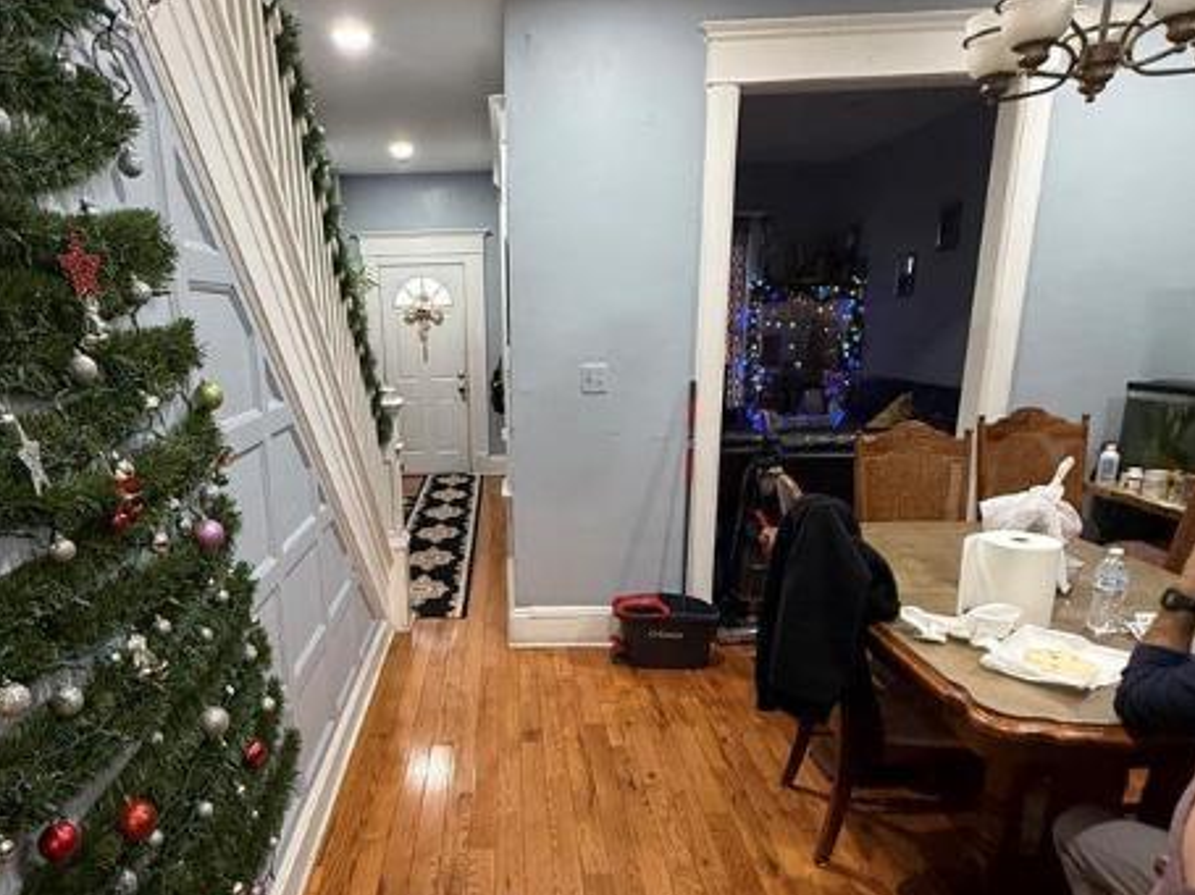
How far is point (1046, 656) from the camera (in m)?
1.517
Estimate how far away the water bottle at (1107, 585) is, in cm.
177.3
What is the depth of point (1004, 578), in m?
1.694
